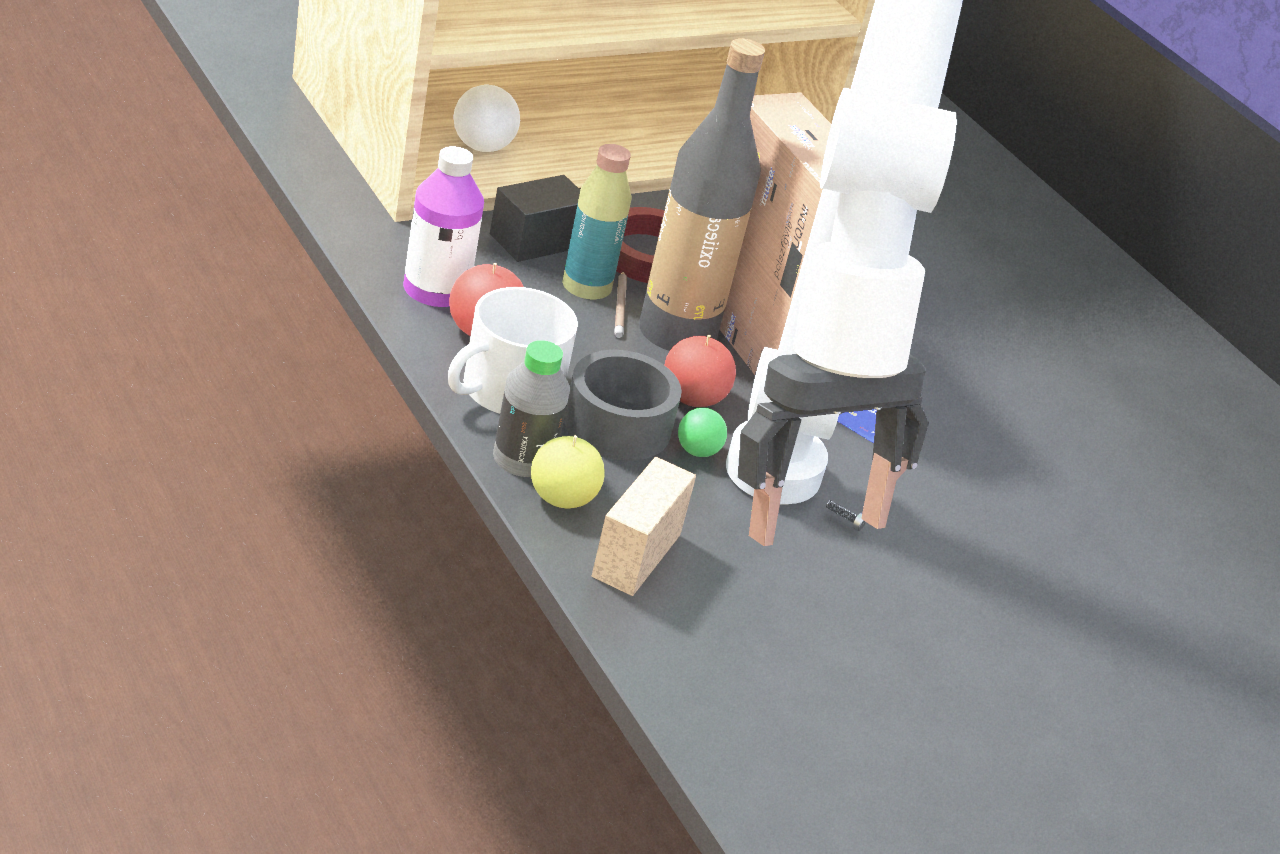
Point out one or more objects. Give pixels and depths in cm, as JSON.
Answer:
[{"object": "bottle", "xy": [599, 225], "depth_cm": 179.4}]

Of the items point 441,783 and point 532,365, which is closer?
point 532,365

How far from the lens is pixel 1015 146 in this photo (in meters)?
2.243

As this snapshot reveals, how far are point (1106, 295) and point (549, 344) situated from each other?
0.731 meters

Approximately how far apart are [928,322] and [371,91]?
1.960 feet

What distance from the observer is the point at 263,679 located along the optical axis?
2.380 m

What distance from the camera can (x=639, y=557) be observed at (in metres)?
1.502

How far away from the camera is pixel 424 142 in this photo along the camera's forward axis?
1.987 meters

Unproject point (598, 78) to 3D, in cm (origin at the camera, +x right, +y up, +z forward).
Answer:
(-4.7, 39.3, 217.0)

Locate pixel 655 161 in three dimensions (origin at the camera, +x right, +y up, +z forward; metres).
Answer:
(0.016, 0.283, 2.047)

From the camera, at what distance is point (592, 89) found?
214.7 centimetres

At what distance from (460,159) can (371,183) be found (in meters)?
0.231

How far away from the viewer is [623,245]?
1887 mm

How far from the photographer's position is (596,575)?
1.531 metres

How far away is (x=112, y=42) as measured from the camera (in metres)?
3.541

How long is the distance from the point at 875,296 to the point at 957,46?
3.898ft

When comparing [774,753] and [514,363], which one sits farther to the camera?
[514,363]
